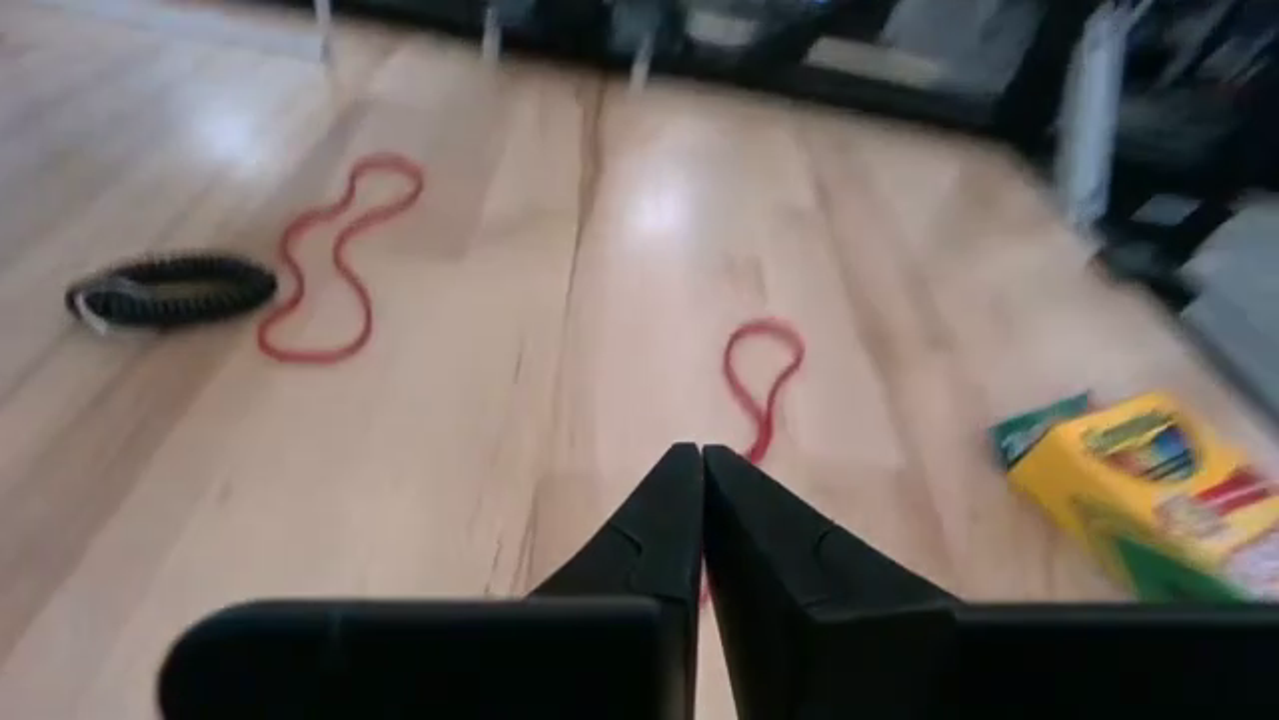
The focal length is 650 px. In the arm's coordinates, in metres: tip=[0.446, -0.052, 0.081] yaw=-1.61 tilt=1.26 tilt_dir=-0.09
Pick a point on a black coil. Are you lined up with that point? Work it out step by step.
Black coil: pixel (156, 293)
Going straight down, the gripper lands at: (634, 707)
Gap right in the picture ~ -0.172 m
Gap up in the picture ~ 0.112 m
Picture right, in the arm's axes = (cos(yaw), sin(yaw)) = (cos(-1.61), sin(-1.61)) = (-0.039, -0.999)
Picture up, in the arm's axes = (-sin(yaw), cos(yaw)) = (0.999, -0.039)
Move = gap right * picture right + gap up * picture up = -0.172 * (-0.039, -0.999) + 0.112 * (0.999, -0.039) = (0.119, 0.167) m
New position = tip + move = (0.446, -0.052) + (0.119, 0.167) = (0.565, 0.115) m
Distance to move = sqrt(0.119**2 + 0.167**2) = 0.205 m
Lined up (within 0.02 m)? 0.205 >= 0.02, so no
